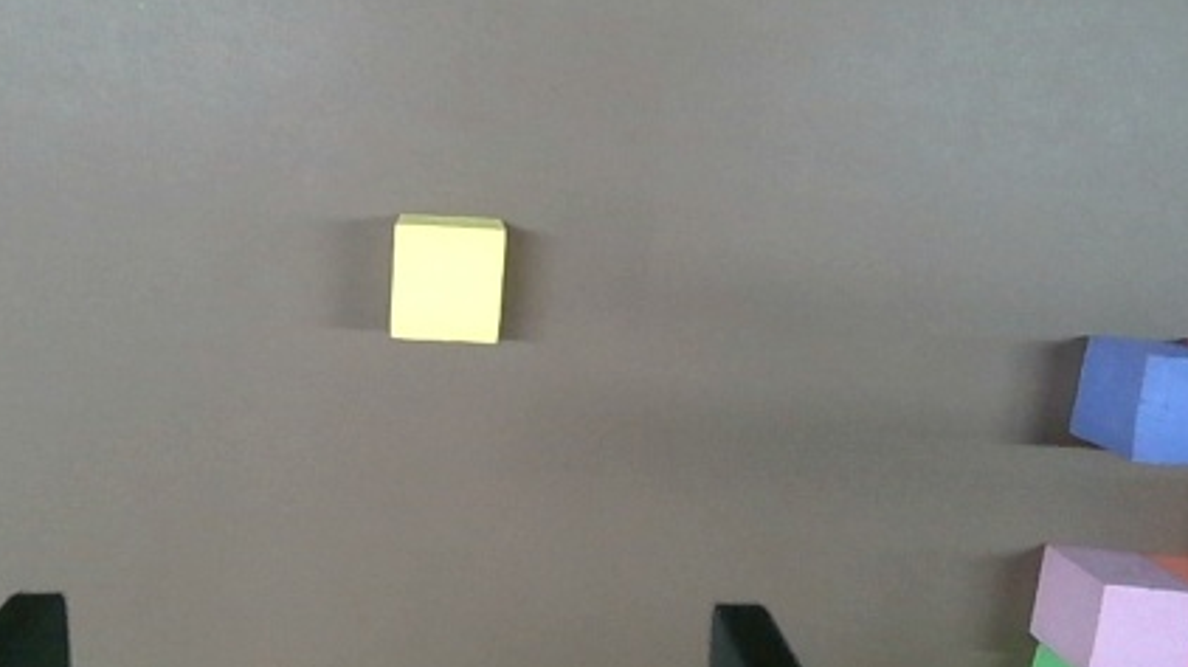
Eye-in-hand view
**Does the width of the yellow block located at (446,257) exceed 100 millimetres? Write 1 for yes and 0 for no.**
0

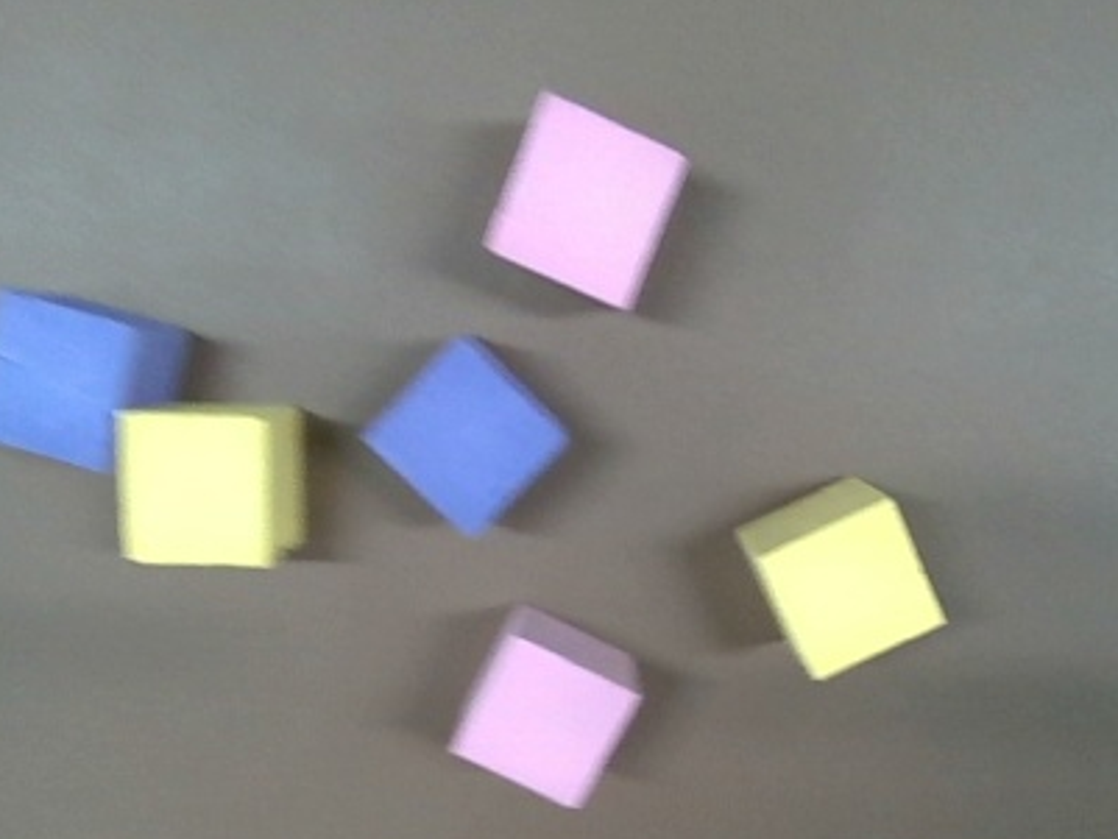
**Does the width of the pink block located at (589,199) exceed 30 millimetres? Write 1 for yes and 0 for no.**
1

